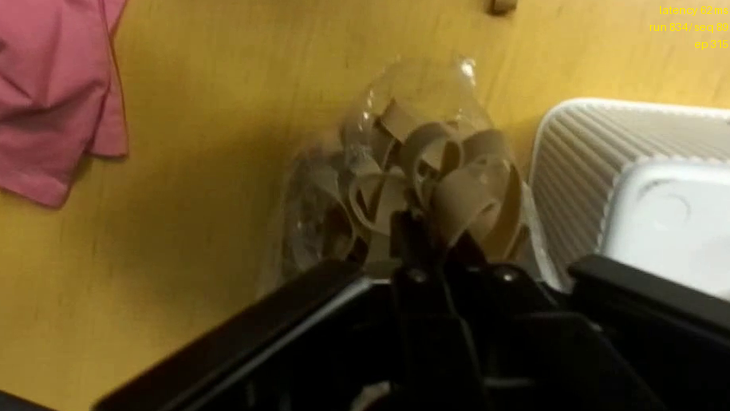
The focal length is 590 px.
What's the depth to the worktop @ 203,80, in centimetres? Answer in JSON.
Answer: {"estimate_cm": 42.0}
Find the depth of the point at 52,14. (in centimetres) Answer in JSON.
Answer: {"estimate_cm": 40.1}
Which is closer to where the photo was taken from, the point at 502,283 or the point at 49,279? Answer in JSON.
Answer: {"estimate": "point at 502,283"}
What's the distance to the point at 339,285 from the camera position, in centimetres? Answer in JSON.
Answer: {"estimate_cm": 12.0}
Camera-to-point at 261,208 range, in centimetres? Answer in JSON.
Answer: {"estimate_cm": 43.7}
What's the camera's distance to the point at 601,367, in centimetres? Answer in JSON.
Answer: {"estimate_cm": 9.2}
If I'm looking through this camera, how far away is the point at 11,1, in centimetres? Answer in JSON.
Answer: {"estimate_cm": 38.9}
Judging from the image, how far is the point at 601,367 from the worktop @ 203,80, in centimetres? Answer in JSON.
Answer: {"estimate_cm": 38.1}
